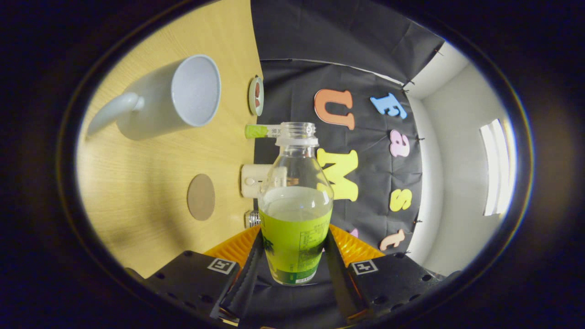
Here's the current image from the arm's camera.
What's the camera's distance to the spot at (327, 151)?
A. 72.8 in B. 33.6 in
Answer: B
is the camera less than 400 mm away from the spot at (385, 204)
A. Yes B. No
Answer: B
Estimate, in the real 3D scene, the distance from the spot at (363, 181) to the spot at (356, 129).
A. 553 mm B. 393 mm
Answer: B
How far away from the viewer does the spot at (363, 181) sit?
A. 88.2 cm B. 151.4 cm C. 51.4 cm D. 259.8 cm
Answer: A
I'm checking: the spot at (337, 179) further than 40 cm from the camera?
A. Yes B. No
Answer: A
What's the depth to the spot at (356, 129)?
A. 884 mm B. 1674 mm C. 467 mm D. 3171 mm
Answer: A
